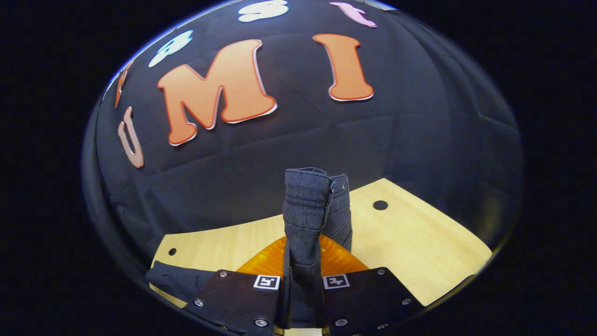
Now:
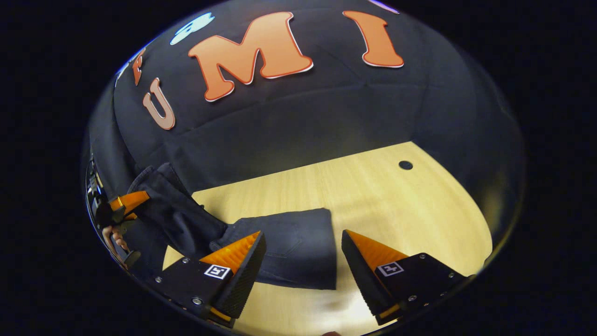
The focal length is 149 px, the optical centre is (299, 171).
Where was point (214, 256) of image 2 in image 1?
on the gripper
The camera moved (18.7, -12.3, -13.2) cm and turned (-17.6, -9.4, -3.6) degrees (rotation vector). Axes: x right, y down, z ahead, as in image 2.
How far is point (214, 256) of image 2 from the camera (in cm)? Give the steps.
Same point in image 1: it moves with the camera, so can't triangulate
Estimated depth: about 8.4 cm
